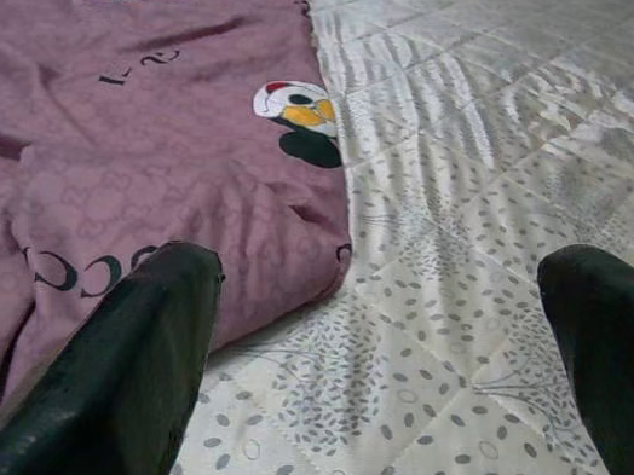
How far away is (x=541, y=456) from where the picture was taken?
267mm

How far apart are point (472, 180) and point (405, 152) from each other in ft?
0.221

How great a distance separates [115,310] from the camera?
71 mm

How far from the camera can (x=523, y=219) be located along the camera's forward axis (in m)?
0.408

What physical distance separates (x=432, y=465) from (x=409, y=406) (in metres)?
0.034

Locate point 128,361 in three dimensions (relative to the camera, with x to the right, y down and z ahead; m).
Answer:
(-0.024, 0.016, 0.064)

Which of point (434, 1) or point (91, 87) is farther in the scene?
point (434, 1)

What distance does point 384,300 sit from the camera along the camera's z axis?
0.337m

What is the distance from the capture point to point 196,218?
0.275 meters

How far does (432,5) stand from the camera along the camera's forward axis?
2.465ft

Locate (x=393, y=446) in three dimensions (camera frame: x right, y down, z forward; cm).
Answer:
(4.2, 11.3, 26.6)

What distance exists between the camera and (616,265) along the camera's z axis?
0.082 meters

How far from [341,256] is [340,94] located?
249 millimetres

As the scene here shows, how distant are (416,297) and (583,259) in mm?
256

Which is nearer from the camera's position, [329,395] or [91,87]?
[329,395]

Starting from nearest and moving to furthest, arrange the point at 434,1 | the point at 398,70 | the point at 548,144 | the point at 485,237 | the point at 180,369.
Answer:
the point at 180,369, the point at 485,237, the point at 548,144, the point at 398,70, the point at 434,1

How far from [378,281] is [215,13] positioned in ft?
1.326

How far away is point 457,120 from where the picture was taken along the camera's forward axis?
20.21 inches

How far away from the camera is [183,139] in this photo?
0.403 meters

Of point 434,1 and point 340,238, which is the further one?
point 434,1

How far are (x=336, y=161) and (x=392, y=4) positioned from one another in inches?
17.35

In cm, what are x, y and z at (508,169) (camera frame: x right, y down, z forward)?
(18.2, -6.4, 45.6)

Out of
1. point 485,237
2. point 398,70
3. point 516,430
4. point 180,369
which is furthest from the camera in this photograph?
point 398,70
